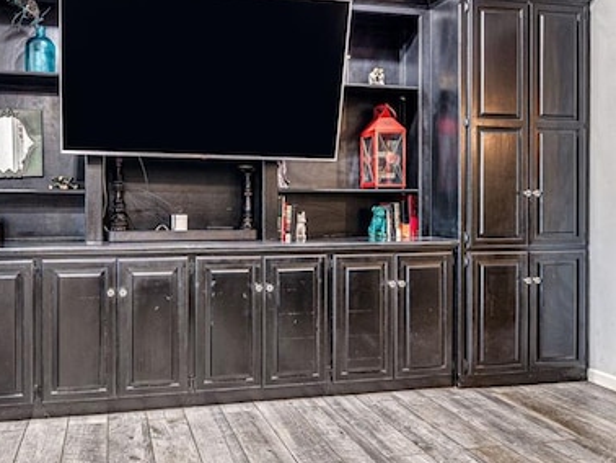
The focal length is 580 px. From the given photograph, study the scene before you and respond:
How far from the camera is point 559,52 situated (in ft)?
12.1

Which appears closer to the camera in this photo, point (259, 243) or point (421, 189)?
point (259, 243)

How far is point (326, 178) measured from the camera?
3.91 m

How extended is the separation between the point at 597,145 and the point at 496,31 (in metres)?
0.93

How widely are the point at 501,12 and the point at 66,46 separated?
2502 mm

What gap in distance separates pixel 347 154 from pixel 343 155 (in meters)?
0.04

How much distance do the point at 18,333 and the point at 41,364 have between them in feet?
0.65

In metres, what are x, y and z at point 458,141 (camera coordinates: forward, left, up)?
(3.53, -0.86, 0.53)

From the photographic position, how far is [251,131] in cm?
338

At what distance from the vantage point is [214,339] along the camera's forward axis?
309cm

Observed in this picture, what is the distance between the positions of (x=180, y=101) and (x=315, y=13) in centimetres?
94

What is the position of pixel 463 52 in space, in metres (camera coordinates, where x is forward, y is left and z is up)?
(3.51, -0.89, 1.04)

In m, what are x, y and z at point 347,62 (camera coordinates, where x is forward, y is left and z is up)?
(3.90, -0.25, 1.12)

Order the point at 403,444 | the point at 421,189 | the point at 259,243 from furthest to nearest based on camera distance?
the point at 421,189, the point at 259,243, the point at 403,444

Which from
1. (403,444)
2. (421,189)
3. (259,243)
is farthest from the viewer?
(421,189)

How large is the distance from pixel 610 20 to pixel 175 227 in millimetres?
2845

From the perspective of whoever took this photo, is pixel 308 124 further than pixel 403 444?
Yes

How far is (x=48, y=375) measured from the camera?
2.79 meters

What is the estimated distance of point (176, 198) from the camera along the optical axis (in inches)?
139

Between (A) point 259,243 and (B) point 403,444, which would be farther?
(A) point 259,243

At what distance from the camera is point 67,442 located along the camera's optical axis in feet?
8.29

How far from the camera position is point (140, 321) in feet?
9.66

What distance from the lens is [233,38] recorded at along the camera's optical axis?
3.22 m
